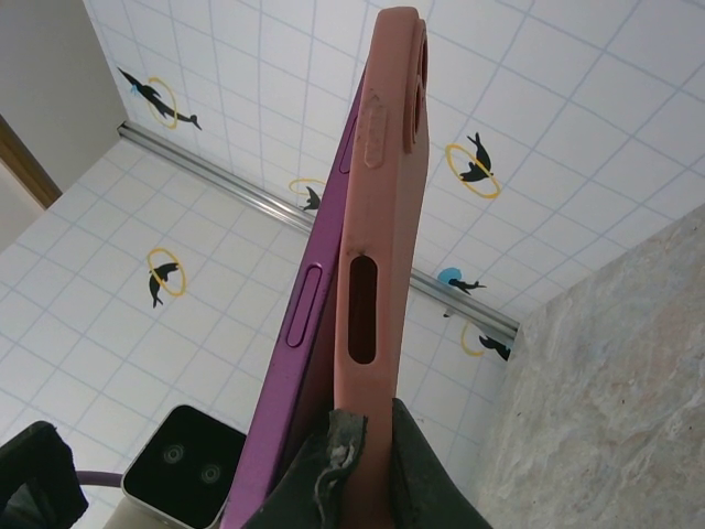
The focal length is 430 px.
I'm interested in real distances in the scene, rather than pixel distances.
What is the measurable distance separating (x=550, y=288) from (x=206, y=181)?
0.725 meters

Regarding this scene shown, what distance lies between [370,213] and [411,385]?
2.595ft

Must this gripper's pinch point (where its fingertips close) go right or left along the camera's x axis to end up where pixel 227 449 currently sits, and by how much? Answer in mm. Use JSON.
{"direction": "left", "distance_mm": 59}

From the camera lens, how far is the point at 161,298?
82.3cm

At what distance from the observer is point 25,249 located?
0.813 meters

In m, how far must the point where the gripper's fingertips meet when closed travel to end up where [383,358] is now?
0.025

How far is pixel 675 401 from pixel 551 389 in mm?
225

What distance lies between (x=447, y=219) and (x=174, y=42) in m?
0.532

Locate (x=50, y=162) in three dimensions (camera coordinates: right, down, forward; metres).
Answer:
(-1.484, -0.496, 2.063)

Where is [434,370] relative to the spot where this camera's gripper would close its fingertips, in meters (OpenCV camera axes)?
(0.152, 0.174, 0.756)

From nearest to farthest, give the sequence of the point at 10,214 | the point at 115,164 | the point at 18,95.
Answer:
the point at 115,164 < the point at 18,95 < the point at 10,214

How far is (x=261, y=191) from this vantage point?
92.4 centimetres

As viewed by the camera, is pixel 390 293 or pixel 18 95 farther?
pixel 18 95

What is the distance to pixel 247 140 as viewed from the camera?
813 millimetres

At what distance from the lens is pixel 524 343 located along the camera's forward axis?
0.770 m

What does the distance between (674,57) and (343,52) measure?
364 mm

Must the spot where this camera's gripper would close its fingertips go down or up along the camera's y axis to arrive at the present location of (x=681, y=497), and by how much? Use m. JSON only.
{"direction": "down", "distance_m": 0.142}

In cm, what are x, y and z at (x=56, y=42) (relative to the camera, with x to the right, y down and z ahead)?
(-112.3, -83.3, 159.5)

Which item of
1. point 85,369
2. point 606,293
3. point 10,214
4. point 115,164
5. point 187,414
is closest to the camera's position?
point 187,414

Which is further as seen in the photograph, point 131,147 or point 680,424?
point 131,147

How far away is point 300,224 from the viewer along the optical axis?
914 millimetres

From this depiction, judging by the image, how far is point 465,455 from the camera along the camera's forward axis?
2.595 feet

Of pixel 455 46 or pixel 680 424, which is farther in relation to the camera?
pixel 455 46

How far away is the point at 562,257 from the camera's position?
2.224ft

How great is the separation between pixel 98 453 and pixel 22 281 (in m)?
0.352

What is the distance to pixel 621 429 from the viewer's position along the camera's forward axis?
0.422 meters

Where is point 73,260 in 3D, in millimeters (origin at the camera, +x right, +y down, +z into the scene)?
(-545, -9, 821)
